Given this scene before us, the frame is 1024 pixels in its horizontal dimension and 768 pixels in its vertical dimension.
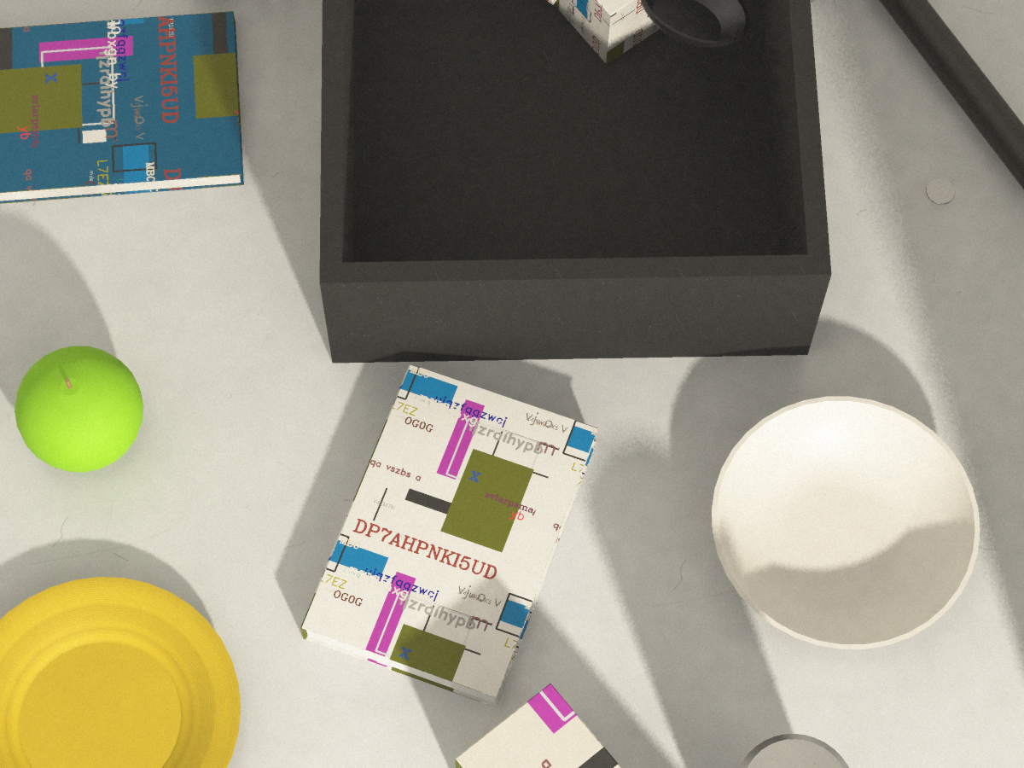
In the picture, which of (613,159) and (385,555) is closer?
(385,555)

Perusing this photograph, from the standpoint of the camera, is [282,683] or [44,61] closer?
[282,683]

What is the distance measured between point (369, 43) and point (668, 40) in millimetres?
199

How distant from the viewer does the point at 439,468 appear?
4.906ft

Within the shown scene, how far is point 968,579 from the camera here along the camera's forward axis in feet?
4.78

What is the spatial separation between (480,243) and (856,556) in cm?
31.2

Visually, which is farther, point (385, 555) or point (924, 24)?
point (924, 24)

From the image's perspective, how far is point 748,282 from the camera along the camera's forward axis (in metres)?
1.45

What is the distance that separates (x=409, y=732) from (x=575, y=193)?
0.37 meters

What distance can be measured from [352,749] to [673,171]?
0.43m

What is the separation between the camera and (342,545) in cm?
147.6

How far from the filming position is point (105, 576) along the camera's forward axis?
1493 mm

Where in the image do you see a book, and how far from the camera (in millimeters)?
(450, 535), 1479 millimeters

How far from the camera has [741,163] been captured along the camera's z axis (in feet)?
5.25

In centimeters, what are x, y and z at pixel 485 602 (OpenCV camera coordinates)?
(-1.5, 13.0, 146.3)

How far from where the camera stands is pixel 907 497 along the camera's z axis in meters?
1.51

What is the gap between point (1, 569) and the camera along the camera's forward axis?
4.902ft

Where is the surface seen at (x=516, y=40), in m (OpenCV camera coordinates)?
(0.003, -0.228, 1.634)
